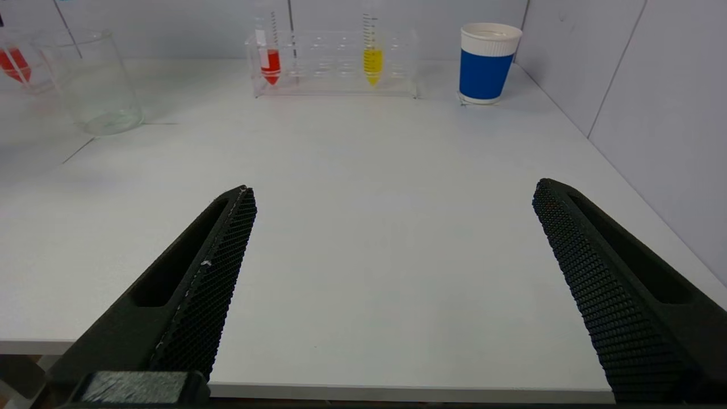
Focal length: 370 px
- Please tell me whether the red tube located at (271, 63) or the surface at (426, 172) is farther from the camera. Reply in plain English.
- Of the red tube located at (271, 63) and the surface at (426, 172), the one farther from the camera is the red tube located at (271, 63).
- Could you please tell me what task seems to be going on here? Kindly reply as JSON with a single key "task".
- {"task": "handling laboratory items with a gripper"}
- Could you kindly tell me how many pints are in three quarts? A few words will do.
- Six pints
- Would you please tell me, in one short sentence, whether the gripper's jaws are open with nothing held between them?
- Yes, the jaws are open and nothing is held between them.
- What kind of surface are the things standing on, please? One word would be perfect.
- Table
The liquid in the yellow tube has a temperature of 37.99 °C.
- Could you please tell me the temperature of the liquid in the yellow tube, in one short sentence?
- The liquid in the yellow tube is at 37.99 °C.
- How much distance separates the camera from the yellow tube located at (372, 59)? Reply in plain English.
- The camera is separated from the yellow tube located at (372, 59) by 50.6 cm.
